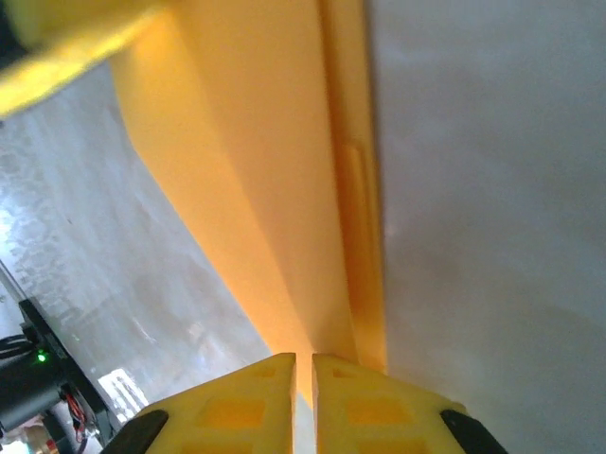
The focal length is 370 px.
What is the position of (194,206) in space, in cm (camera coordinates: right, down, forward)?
(-3.4, -0.8, 11.6)

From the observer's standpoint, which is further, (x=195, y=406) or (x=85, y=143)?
(x=85, y=143)

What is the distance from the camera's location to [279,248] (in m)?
0.09

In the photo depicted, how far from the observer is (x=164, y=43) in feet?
0.32

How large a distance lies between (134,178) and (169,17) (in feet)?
0.21

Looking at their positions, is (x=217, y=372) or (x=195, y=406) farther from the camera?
(x=217, y=372)

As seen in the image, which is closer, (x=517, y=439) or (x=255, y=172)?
(x=517, y=439)

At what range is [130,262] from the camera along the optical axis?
0.17 meters

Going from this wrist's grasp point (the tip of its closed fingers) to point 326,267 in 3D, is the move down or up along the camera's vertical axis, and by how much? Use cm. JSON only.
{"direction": "up", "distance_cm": 2.7}

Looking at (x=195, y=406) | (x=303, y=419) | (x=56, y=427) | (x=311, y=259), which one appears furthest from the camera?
(x=56, y=427)

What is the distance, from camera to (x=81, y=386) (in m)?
0.36

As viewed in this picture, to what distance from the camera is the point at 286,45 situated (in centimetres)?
7.2

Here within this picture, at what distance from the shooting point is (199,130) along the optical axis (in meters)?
0.10

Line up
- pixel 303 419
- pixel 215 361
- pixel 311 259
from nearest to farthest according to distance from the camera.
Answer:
pixel 311 259 → pixel 303 419 → pixel 215 361

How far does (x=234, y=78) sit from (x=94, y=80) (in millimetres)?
81

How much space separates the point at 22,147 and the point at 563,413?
287 millimetres

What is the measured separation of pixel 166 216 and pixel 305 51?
0.09 meters

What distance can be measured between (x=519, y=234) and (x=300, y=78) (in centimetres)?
4.8

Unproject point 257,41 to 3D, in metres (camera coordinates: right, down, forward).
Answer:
(-0.010, -0.039, 0.077)

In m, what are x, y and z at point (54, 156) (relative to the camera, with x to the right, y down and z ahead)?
(-0.131, -0.039, 0.193)

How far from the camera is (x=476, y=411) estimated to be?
0.242ft

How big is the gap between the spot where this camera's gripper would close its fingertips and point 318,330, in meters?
0.01

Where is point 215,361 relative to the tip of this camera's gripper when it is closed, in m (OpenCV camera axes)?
(-0.035, 0.017, 0.054)

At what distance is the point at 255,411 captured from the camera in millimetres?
69

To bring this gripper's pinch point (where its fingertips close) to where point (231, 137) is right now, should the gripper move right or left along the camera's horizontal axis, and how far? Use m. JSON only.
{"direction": "left", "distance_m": 0.019}

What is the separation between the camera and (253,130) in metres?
0.09

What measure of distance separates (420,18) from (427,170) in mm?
24
